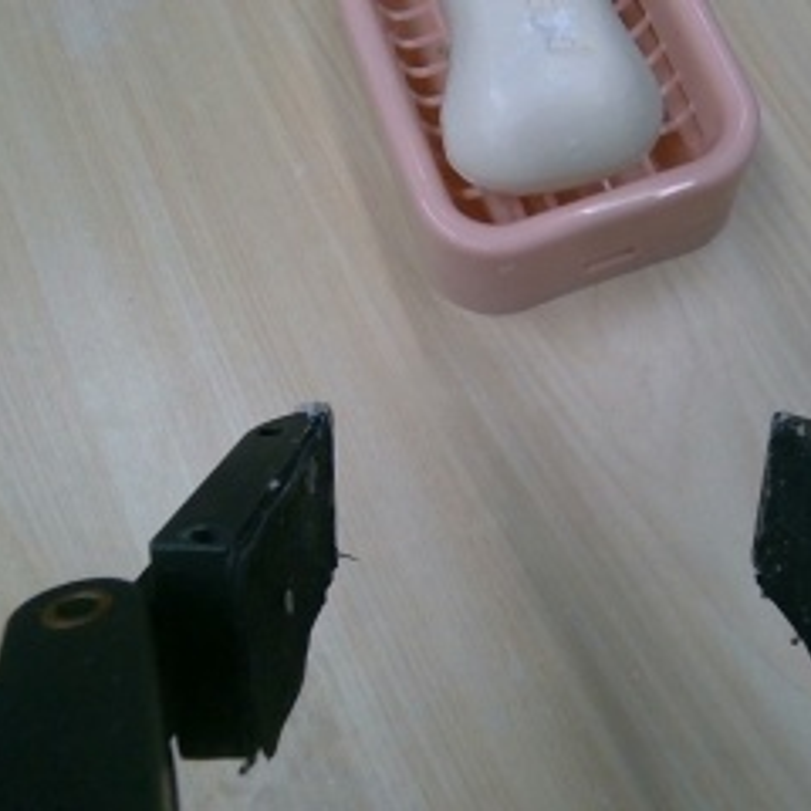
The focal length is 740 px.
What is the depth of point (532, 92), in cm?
15.6
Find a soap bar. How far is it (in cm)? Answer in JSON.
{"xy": [552, 92], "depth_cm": 15.6}
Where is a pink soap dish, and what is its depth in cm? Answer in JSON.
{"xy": [515, 248], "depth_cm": 16.3}
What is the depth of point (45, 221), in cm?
20.9
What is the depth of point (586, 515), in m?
0.181
